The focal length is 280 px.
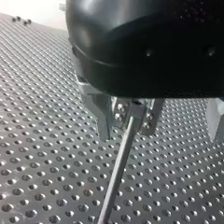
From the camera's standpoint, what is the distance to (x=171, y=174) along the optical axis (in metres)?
0.334

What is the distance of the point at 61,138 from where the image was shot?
0.351 meters

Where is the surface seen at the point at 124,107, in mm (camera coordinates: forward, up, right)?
(185, 3, 8)

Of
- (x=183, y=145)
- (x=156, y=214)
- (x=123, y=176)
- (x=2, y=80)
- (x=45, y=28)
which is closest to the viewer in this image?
(x=156, y=214)

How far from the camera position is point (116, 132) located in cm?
39.8

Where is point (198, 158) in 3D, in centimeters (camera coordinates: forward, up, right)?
(38.1, -6.4, 11.9)

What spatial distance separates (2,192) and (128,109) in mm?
147

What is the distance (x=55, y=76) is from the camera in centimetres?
52.0

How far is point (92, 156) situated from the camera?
0.333m

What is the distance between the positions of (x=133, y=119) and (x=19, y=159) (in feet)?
0.529

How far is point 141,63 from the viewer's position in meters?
0.082

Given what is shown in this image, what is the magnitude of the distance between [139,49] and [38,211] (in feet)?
0.685

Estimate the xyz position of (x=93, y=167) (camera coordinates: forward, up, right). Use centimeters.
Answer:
(31.7, -6.2, -2.0)

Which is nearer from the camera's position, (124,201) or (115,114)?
(115,114)

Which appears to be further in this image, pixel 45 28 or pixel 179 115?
pixel 45 28

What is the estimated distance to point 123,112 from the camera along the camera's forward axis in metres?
0.188

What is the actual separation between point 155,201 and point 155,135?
0.142 meters

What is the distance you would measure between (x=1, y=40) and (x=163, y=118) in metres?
0.380

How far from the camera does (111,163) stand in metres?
0.327

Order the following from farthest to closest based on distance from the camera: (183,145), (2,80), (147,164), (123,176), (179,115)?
(179,115)
(2,80)
(183,145)
(147,164)
(123,176)

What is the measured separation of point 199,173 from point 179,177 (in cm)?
3.4

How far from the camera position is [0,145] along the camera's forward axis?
31.7cm

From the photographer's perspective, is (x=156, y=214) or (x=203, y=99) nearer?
(x=156, y=214)
